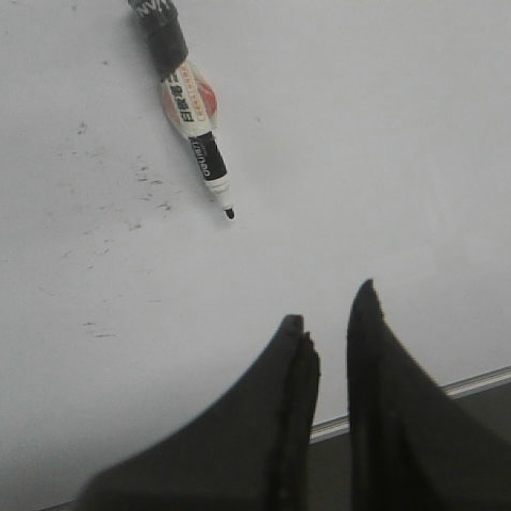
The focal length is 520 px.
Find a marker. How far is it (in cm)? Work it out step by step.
Location: (187, 96)
Edges: (166, 114), (215, 97)
Size in the image = √((215 − 166)² + (114 − 97)²) = 52 px
Physical size ≈ 2.9 cm
Depth = focal length × physical size ÷ size in the image = 520 × 2.9 ÷ 52 = 29.0 cm
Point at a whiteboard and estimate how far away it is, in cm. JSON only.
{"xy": [464, 153], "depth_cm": 35.9}
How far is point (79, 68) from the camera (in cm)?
29.1
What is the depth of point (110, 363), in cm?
37.2
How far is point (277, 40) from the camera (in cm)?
30.6
